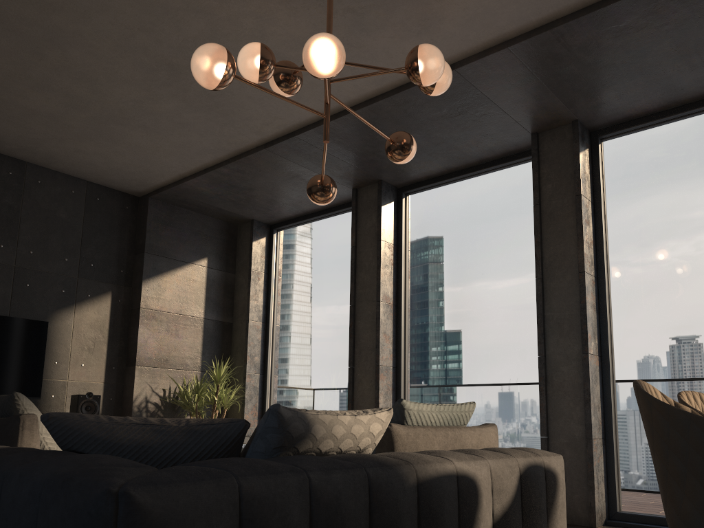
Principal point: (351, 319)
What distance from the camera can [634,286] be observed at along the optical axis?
4.49m

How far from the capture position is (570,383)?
14.6 ft

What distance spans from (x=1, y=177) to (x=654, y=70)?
5451 millimetres

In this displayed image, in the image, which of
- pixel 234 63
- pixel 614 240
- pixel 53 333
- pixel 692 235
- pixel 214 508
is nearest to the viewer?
pixel 214 508

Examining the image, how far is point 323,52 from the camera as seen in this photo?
257 centimetres

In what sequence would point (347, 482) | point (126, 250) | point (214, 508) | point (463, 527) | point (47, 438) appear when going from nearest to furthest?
point (214, 508)
point (347, 482)
point (463, 527)
point (47, 438)
point (126, 250)

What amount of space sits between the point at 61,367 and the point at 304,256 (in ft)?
9.03

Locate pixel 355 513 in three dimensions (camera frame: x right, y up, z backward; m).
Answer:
(0.01, -0.47, -1.46)

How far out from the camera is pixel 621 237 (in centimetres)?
461

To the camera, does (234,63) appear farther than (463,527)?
Yes

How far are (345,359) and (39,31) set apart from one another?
3.82m

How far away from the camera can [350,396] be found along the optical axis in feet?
18.9

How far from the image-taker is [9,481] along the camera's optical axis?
1.31 meters

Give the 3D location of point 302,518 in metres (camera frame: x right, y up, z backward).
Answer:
(-0.11, -0.44, -1.33)

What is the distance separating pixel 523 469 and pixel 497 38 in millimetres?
2808

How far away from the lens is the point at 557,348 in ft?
14.9

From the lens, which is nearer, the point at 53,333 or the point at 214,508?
the point at 214,508

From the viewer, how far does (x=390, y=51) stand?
3.93m

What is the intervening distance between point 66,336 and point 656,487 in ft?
17.2

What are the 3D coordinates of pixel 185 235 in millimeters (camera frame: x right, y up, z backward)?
(-1863, 941, -6784)

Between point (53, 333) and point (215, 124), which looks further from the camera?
point (53, 333)

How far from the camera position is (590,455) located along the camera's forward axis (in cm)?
424

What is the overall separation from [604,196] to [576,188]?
32cm
